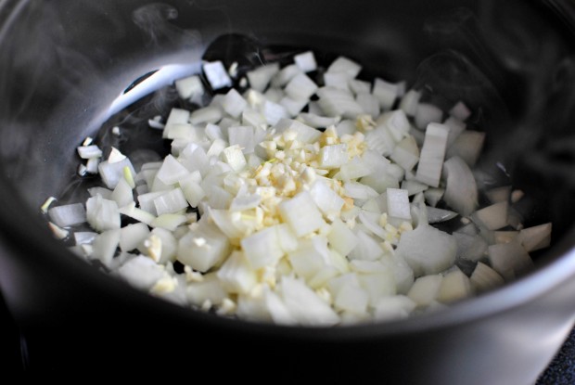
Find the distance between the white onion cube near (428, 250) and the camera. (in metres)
0.315 metres.

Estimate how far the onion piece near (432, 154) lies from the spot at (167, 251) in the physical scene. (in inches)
3.9 inches.

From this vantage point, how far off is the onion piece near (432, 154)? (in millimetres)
348 millimetres.

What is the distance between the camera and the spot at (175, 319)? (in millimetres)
239 millimetres.

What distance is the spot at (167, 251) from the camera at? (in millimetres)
308 millimetres.

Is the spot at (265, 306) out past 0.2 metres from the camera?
Yes.

